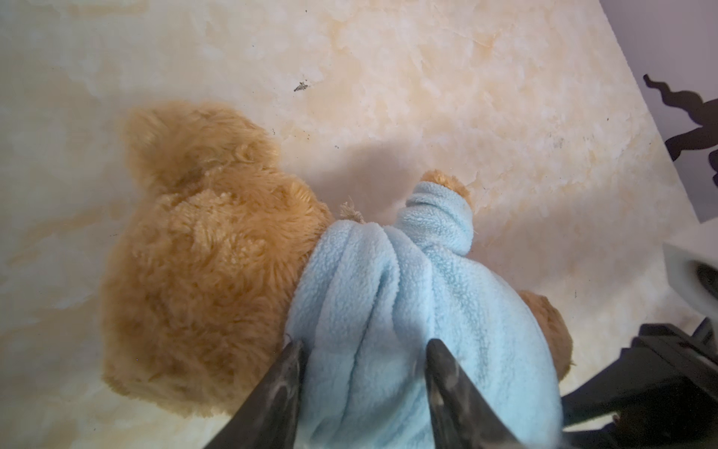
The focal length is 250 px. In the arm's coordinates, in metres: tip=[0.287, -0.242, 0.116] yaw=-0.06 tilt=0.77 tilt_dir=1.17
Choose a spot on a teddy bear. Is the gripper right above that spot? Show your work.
Teddy bear: pixel (238, 270)
Spot straight below the gripper: (360, 358)
Gap right in the image: about -0.046 m
Gap up in the image: about 0.030 m
Image right, in the arm's axes = (cos(yaw), sin(yaw)) = (cos(-0.06), sin(-0.06)) = (0.998, -0.060)
Image up, in the arm's axes = (-sin(yaw), cos(yaw)) = (0.060, 0.998)
Move = gap right * image right + gap up * image up = -0.046 * (0.998, -0.060) + 0.030 * (0.060, 0.998) = (-0.044, 0.033) m
Goal = tip + move = (0.287, -0.242) + (-0.044, 0.033) = (0.243, -0.209) m
Length of the move = sqrt((-0.044)^2 + 0.033^2) = 0.055 m
Lined up (within 0.02 m)? 0.055 >= 0.02, so no
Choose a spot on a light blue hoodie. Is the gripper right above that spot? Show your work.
Light blue hoodie: pixel (392, 289)
Spot straight below the gripper: (360, 358)
Gap right in the image: about 0.012 m
Gap up in the image: about 0.024 m
Image right, in the arm's axes = (cos(yaw), sin(yaw)) = (cos(-0.06), sin(-0.06)) = (0.998, -0.060)
Image up, in the arm's axes = (-sin(yaw), cos(yaw)) = (0.060, 0.998)
Move = gap right * image right + gap up * image up = 0.012 * (0.998, -0.060) + 0.024 * (0.060, 0.998) = (0.013, 0.023) m
Goal = tip + move = (0.287, -0.242) + (0.013, 0.023) = (0.300, -0.219) m
Length of the move = sqrt(0.013^2 + 0.023^2) = 0.026 m
Lined up (within 0.02 m)? 0.026 >= 0.02, so no
